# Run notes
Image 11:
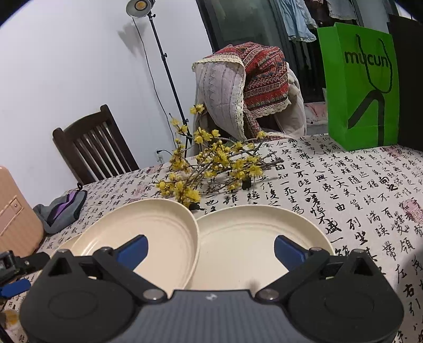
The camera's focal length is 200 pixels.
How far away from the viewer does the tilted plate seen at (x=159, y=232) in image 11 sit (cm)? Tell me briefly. Depth: 24.7 cm.
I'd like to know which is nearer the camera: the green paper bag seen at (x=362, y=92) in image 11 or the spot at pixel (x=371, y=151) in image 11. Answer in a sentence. That's the green paper bag seen at (x=362, y=92) in image 11.
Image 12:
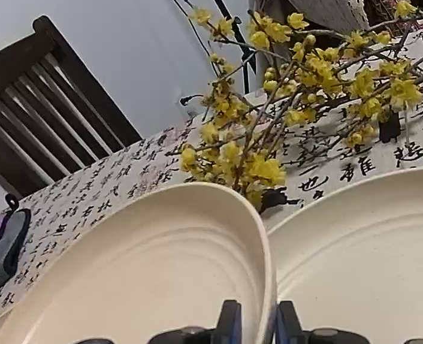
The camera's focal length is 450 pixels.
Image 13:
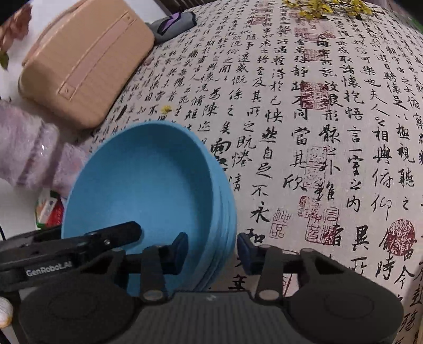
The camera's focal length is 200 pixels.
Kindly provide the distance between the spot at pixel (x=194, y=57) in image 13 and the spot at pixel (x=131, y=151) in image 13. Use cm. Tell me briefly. About 28.6 cm apart.
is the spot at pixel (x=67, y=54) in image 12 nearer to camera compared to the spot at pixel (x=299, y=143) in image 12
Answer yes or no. No
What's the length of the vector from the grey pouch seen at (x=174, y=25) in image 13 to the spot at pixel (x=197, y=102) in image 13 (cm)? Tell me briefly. Straight line: 35.0 cm.
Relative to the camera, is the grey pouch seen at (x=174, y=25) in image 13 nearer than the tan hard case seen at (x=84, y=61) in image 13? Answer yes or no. No
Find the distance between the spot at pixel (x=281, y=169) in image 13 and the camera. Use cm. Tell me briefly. Depth: 20.0 cm.
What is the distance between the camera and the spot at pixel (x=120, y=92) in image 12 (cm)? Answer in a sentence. Its depth is about 128.1 cm.
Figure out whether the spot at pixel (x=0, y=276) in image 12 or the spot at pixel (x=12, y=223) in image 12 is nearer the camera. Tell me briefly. Closer: the spot at pixel (x=0, y=276) in image 12
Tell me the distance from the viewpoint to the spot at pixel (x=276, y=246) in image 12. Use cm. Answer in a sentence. It's 23.9 cm away.
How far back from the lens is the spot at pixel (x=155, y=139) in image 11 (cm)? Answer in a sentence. That's 153.5 cm.
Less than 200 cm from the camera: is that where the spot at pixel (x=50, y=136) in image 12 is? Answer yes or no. Yes
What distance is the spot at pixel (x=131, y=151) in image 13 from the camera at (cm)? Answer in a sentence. Its depth is about 16.0 cm.
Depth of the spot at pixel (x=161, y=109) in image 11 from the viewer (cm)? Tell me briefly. 173.1 cm.
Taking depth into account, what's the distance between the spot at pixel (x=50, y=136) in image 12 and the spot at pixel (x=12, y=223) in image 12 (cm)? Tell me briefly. Looks like 38.0 cm.
